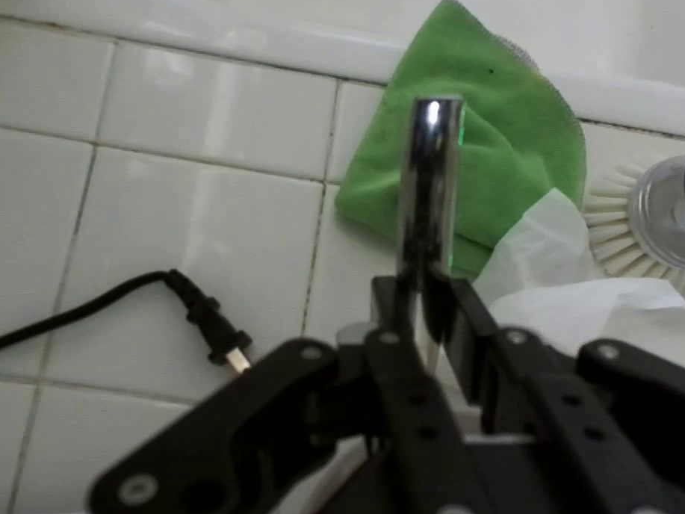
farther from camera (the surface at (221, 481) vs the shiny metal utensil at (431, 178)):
shiny metal utensil at (431, 178)
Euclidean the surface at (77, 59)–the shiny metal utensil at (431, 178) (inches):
8
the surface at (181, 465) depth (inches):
3
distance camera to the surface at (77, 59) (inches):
10
